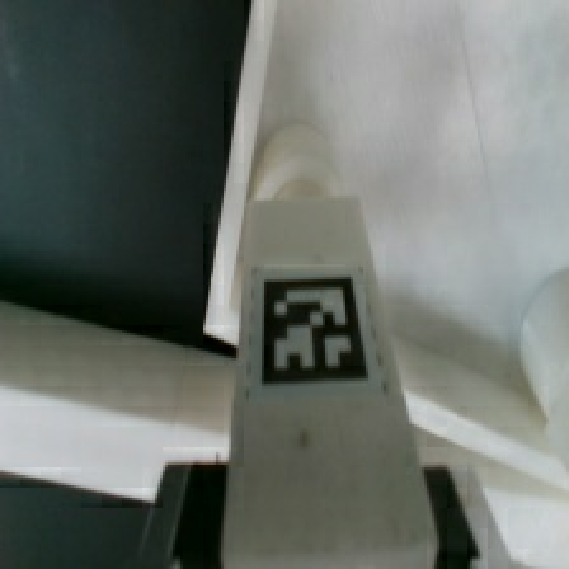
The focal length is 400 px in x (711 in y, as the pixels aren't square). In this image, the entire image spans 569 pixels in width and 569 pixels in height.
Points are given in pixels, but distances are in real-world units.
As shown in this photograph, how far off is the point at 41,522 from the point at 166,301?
0.089 m

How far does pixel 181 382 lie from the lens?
0.151 metres

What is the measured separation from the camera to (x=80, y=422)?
136 mm

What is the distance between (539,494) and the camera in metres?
0.153

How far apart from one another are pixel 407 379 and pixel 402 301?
20 millimetres

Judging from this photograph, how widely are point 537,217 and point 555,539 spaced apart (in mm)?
71

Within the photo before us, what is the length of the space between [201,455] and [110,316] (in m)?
0.053

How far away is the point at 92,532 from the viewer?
0.186 meters

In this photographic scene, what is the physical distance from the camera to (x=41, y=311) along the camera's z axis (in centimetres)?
15.8

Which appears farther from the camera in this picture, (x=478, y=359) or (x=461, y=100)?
(x=478, y=359)

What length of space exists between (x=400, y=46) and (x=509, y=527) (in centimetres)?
11.0

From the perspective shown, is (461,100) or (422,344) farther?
(422,344)

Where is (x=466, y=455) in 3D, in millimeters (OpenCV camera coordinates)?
(67, 37, 151)

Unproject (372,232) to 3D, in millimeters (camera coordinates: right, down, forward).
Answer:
(32, -10, 152)

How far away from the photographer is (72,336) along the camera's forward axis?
154mm

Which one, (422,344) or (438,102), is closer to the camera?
(438,102)

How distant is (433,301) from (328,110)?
0.061 metres

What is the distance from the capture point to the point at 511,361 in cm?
16.8

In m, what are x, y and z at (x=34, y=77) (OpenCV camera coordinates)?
(-0.088, -0.040, 0.139)

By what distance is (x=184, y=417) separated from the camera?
5.57 inches

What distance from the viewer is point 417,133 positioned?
0.145 meters
